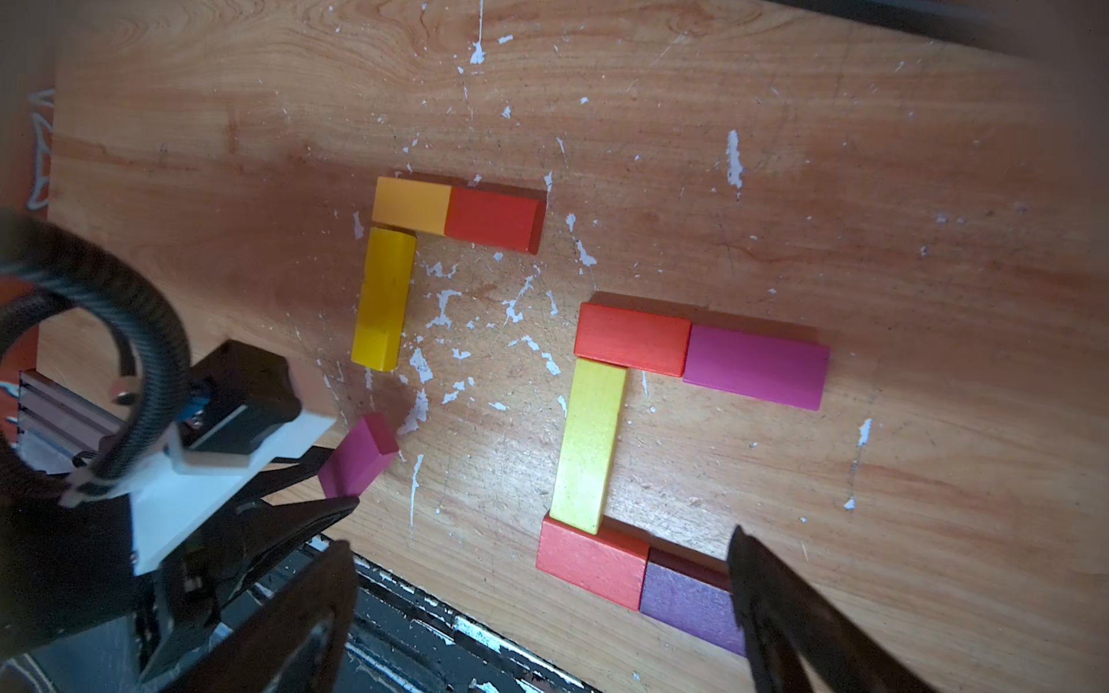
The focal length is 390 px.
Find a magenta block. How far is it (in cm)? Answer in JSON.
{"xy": [358, 455], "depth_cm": 26.3}
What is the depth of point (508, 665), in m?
0.256
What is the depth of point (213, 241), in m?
0.356
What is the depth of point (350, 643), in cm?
30.3
